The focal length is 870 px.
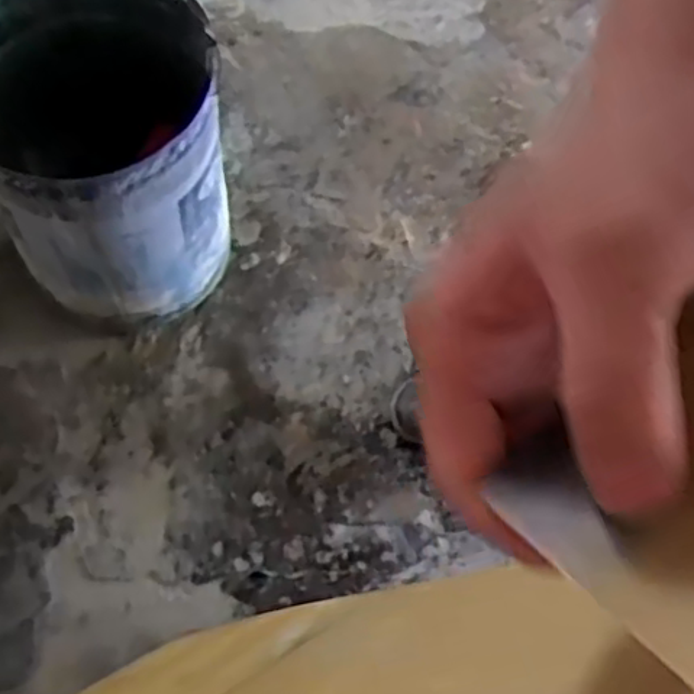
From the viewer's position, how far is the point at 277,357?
1.055 metres

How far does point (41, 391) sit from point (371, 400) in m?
0.400

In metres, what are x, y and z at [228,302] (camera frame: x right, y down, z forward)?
(-0.146, -0.055, 1.061)

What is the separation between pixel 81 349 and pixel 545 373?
2.916 feet

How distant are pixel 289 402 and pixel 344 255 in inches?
7.83

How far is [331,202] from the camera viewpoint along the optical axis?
1.126 m

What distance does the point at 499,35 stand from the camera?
1261 millimetres

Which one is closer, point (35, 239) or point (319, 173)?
point (35, 239)

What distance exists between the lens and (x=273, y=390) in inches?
41.60

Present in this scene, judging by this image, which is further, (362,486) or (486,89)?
(486,89)

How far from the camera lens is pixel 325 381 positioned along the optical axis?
1.057m

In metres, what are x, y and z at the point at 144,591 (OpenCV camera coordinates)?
(-0.224, 0.270, 0.955)

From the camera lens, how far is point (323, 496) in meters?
1.014

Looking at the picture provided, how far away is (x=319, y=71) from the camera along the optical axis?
3.663 ft

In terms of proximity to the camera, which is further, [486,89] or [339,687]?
[486,89]

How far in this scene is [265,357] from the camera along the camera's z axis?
1051mm

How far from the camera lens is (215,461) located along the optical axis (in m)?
1.010

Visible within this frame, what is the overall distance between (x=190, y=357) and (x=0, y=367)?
23.0cm

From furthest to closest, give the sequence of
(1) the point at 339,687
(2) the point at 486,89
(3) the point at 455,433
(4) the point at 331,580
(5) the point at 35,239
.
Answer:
1. (2) the point at 486,89
2. (4) the point at 331,580
3. (5) the point at 35,239
4. (1) the point at 339,687
5. (3) the point at 455,433

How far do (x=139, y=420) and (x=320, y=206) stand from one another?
360mm

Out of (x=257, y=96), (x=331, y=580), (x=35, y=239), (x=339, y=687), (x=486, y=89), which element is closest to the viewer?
(x=339, y=687)

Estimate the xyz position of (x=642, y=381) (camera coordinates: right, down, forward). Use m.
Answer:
(0.065, 0.008, 0.194)

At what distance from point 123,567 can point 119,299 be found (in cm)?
29.8
